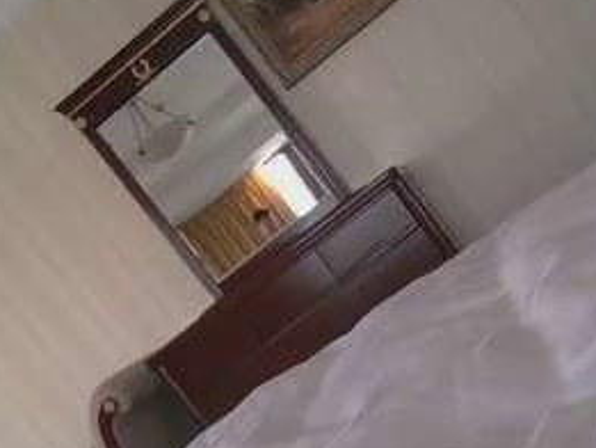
**What's the camera's distance to the point at (149, 309)? In m, please. Number only.**
3.87

**Depth estimate for the point at (167, 437), please. In m, please. Number only.**
3.42

**Along the viewing direction, how far away is the point at (87, 229)? In m, please. Number only.**
3.89

**I want to know how far the point at (476, 26) is from the camera. In m, please. Number only.**
3.55

**Tell me the distance from the viewpoint to the point at (526, 92). In m, please. Number only.**
3.53

